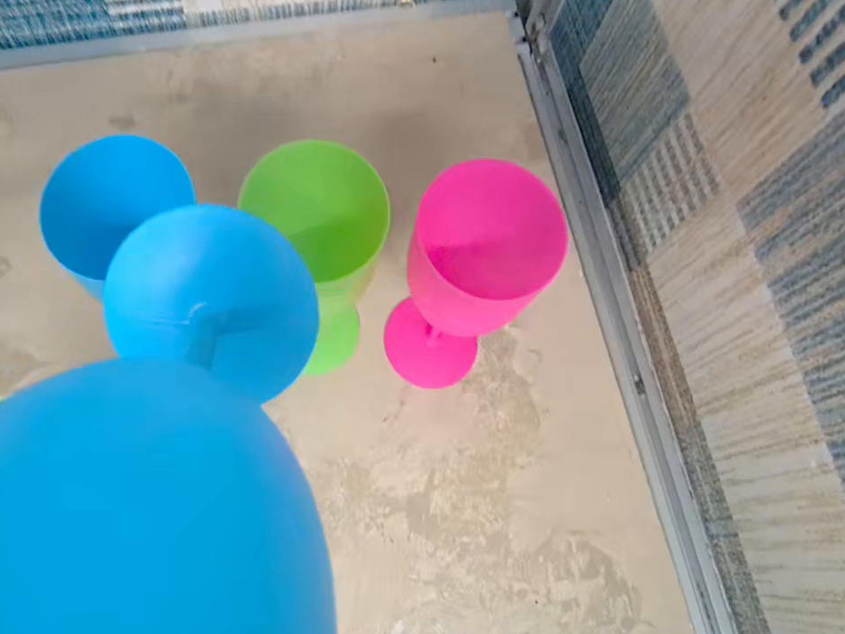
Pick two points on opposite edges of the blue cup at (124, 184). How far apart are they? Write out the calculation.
Actual size ≈ 8.3 cm
Opposite edges: (55, 257), (162, 145)
Apparent size = √((162 − 55)² + (257 − 145)²) = 155 px
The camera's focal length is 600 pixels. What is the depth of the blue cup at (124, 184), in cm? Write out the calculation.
Depth = focal length × actual size ÷ apparent size = 600 × 8.3 ÷ 155 = 32.1 cm
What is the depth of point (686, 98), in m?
0.46
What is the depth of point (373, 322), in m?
0.49
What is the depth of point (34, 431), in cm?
8.6
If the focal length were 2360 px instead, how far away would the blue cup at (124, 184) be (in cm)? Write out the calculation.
Depth = focal length × actual size ÷ apparent size = 2360 × 8.3 ÷ 155 = 126.4 cm
